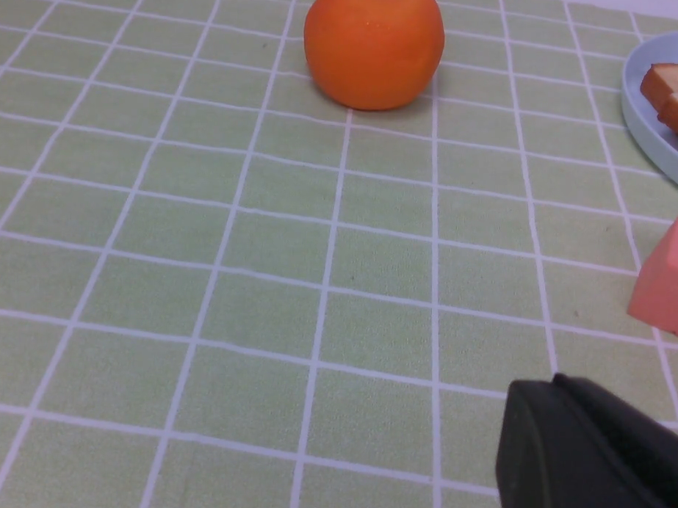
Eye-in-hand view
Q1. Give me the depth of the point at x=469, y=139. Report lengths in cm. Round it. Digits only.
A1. 37

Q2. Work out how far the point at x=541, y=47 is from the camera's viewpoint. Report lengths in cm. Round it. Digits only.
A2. 45

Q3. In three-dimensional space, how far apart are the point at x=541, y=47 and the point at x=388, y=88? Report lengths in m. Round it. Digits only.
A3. 0.15

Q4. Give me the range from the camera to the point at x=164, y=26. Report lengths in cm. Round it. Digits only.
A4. 41

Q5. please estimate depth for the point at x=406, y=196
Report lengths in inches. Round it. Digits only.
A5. 13

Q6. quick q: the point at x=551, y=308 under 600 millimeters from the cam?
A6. Yes

